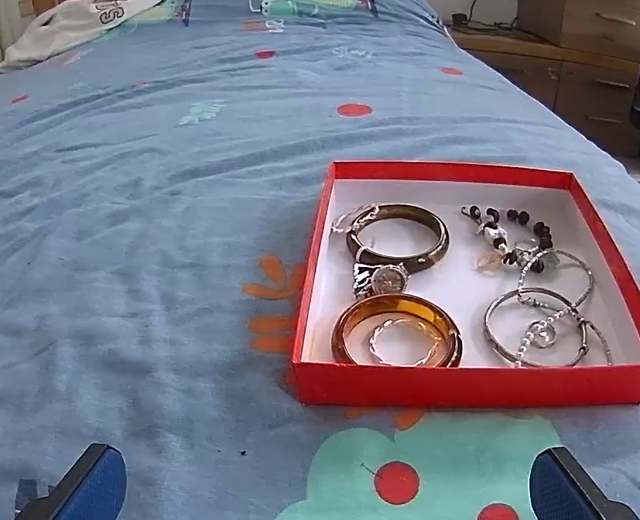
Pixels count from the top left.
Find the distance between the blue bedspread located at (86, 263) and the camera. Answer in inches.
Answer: 14 inches.
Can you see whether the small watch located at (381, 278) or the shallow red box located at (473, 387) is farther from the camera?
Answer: The small watch.
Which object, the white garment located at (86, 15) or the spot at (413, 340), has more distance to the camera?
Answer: The white garment located at (86, 15) lies farther out.
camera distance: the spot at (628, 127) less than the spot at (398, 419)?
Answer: nope
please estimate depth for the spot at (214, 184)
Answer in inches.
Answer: It's roughly 17 inches from the lens.
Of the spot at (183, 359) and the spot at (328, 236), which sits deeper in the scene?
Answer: The spot at (328, 236), it's more distant.
